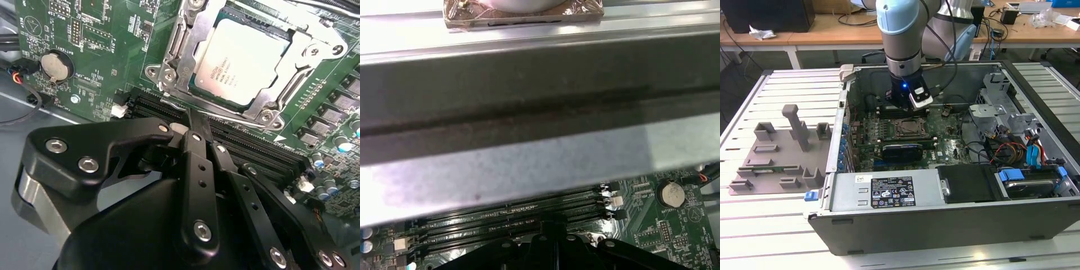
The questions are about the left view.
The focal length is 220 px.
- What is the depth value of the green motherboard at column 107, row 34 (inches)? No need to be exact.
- About 6in from the camera.
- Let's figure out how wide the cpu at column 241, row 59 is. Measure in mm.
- roughly 45mm
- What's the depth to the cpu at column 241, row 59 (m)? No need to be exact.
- Depth: 0.13m.
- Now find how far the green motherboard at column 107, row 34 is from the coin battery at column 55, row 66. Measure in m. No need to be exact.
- About 0.05m, straight-line.
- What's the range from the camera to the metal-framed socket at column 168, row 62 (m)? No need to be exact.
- That's 0.14m.
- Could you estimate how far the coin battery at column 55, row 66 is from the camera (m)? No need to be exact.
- It's 0.16m away.
